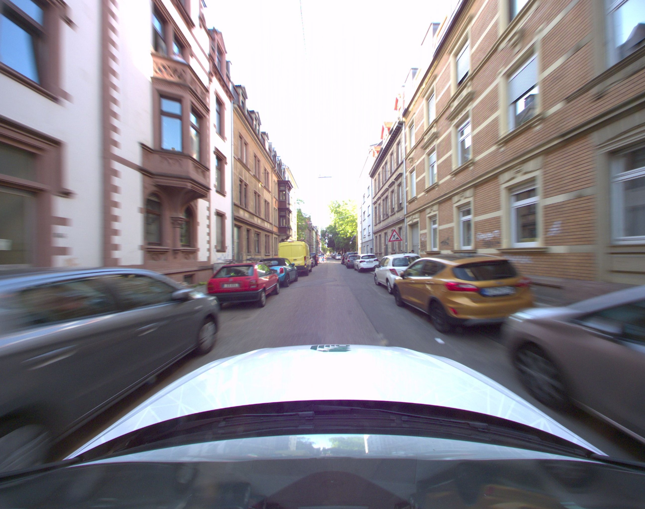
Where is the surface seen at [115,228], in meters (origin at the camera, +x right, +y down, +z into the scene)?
(-6.02, -0.70, 6.87)

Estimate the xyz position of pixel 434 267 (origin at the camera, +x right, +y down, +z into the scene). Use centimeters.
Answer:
(232, 32, 523)

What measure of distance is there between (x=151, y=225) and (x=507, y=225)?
41.7 feet

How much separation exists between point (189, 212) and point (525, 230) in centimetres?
1333

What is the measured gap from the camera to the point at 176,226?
947 cm

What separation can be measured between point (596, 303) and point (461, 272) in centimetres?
251

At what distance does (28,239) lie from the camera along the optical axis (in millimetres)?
5396

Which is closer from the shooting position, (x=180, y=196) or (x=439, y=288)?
(x=439, y=288)

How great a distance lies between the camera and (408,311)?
21.1ft

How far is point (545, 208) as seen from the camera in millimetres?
6463

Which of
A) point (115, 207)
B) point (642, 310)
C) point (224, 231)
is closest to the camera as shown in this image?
point (642, 310)

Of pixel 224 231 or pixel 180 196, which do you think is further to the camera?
pixel 224 231

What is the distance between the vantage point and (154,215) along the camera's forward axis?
30.3 ft

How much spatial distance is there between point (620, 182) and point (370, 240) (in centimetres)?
2841

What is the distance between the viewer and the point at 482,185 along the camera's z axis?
30.0 feet

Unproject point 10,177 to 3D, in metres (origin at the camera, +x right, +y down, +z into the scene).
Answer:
(-7.07, -1.66, 5.39)

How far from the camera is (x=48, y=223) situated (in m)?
5.40

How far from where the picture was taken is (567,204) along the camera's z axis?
232 inches

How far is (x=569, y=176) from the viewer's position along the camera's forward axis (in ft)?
19.1

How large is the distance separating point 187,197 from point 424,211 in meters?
12.5

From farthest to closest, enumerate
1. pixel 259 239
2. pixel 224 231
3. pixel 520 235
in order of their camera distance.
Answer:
pixel 259 239 > pixel 224 231 > pixel 520 235

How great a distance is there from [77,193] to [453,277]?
8.88 m

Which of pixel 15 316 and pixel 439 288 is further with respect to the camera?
pixel 439 288
